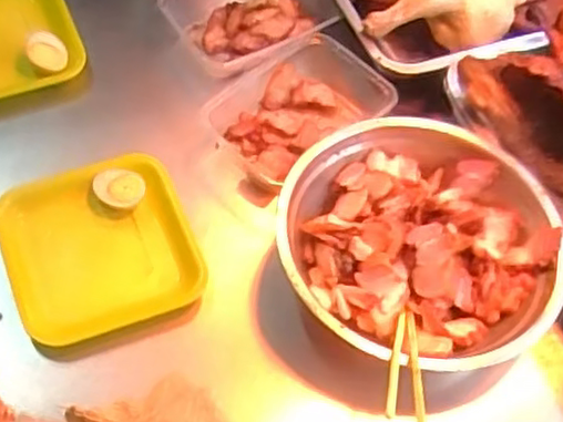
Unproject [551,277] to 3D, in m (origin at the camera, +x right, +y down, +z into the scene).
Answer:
(0.212, 0.054, 0.612)

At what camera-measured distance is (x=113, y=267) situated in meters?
0.611

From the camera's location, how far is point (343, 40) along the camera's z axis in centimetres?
75.4

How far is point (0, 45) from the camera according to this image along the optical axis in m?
0.715

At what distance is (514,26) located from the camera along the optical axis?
2.566 feet

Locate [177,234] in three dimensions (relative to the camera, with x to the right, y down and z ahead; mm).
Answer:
(-89, 20, 621)

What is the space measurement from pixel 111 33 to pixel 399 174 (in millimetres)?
350

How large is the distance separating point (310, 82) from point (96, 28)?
0.796 ft

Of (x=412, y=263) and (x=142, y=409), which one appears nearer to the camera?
(x=142, y=409)

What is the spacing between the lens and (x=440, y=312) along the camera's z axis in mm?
622

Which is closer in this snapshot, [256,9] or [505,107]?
[505,107]

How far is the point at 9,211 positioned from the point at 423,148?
14.47 inches

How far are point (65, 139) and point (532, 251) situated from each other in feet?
1.469

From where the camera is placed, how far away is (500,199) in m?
0.678

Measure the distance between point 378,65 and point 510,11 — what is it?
159 millimetres

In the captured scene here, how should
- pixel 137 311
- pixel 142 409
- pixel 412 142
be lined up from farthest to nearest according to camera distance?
1. pixel 412 142
2. pixel 137 311
3. pixel 142 409

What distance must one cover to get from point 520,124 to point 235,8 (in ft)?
1.021

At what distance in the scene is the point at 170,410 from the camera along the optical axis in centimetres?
52.5

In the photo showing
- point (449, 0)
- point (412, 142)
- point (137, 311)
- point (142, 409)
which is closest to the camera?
point (142, 409)

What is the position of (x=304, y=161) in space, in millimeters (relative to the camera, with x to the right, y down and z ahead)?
(18, -42, 638)

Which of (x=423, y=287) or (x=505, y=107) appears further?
(x=505, y=107)

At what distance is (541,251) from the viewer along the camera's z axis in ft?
2.043

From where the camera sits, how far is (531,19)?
2.486 ft
